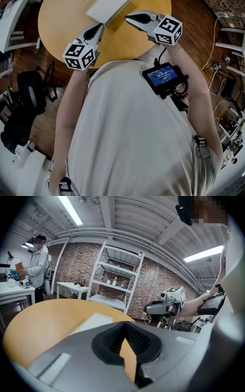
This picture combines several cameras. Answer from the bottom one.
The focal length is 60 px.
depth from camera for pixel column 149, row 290 About 67 inches from the camera.
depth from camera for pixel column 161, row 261 About 63 inches from the camera.
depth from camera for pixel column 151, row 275 About 65 inches from the camera.
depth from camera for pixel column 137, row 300 About 67 inches from the camera.
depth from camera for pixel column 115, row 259 About 55 inches from the camera.
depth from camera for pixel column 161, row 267 About 65 inches from the camera.
